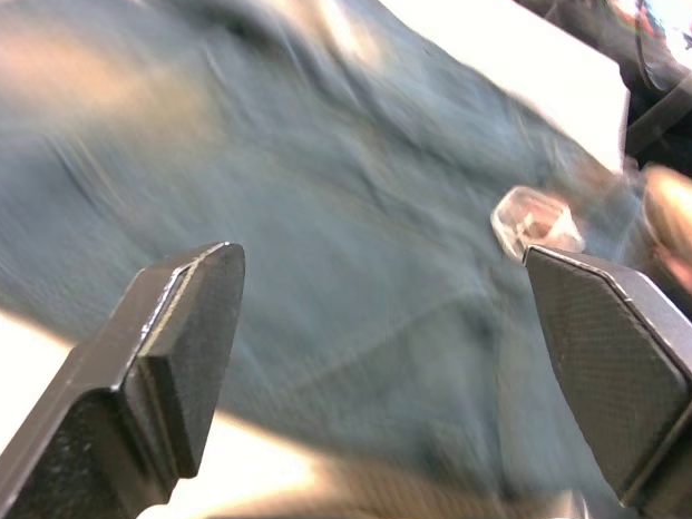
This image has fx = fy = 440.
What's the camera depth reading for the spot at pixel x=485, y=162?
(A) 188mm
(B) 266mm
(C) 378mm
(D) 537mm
(C) 378mm
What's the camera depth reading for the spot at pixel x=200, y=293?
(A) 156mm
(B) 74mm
(B) 74mm
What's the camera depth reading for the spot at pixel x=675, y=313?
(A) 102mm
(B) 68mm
(B) 68mm
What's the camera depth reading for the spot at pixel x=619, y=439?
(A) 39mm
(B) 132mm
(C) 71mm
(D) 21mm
(C) 71mm
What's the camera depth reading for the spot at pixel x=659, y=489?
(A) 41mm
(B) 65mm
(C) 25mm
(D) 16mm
(B) 65mm
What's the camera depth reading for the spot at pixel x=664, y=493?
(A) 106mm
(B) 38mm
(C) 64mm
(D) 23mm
(C) 64mm
